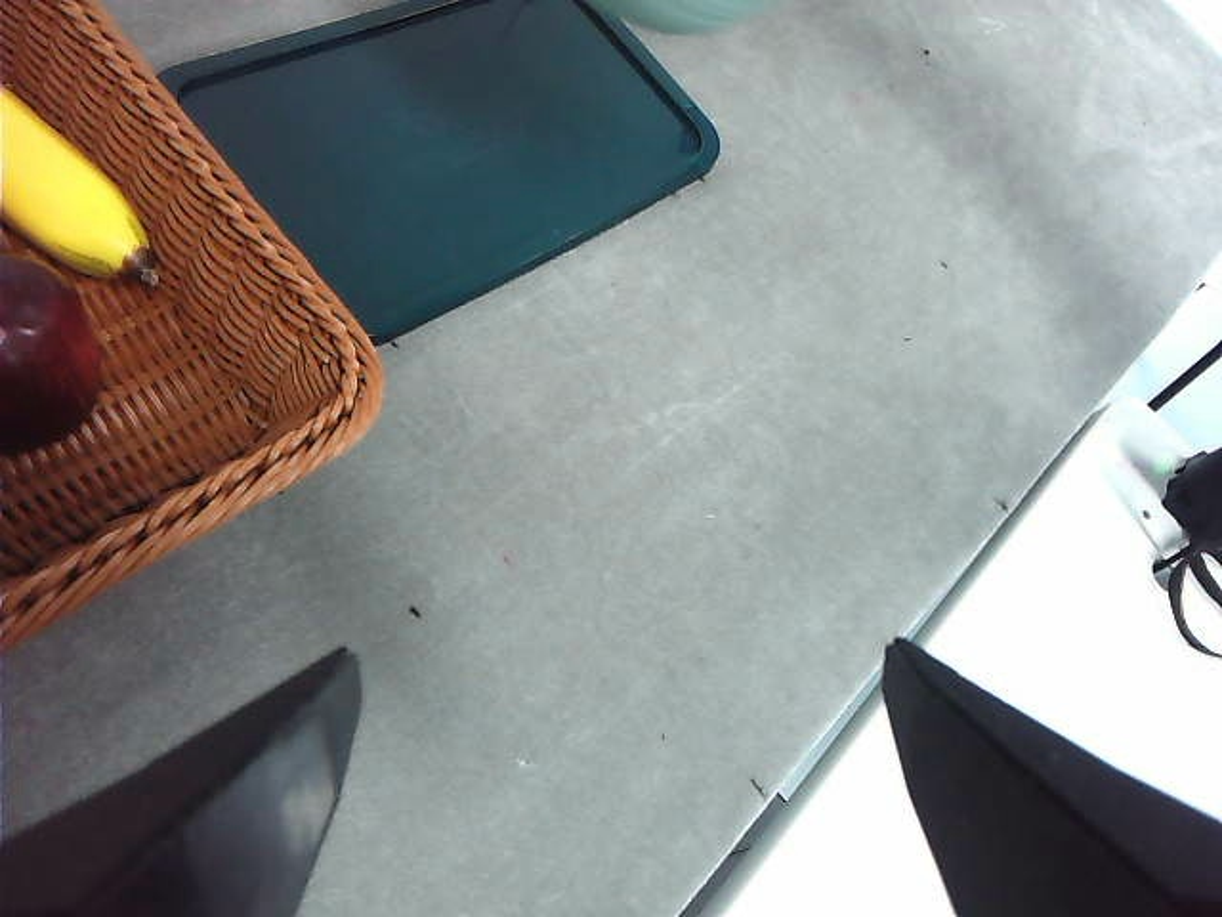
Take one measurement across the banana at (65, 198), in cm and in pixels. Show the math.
Real size ~ 3.5 cm
Edge pixels: (31, 239), (95, 165)
Size in the image = sqrt((95 - 31)**2 + (239 - 165)**2) = 98 px
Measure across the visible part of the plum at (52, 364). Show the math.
Real size ~ 5.7 cm
Edge pixels: (52, 272), (52, 442)
Size in the image = 442 - 272 = 170 px
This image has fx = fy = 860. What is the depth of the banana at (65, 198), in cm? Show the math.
Depth = focal length * real size / size in the image = 860 * 3.5 / 98 = 30.7 cm
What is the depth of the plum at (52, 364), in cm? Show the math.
Depth = focal length * real size / size in the image = 860 * 5.7 / 170 = 28.8 cm
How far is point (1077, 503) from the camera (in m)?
0.494
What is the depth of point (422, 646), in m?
0.339
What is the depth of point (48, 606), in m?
0.249
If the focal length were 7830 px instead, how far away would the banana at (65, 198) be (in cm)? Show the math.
Depth = focal length * real size / size in the image = 7830 * 3.5 / 98 = 279.6 cm
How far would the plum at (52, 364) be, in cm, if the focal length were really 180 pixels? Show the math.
Depth = focal length * real size / size in the image = 180 * 5.7 / 170 = 6.0 cm
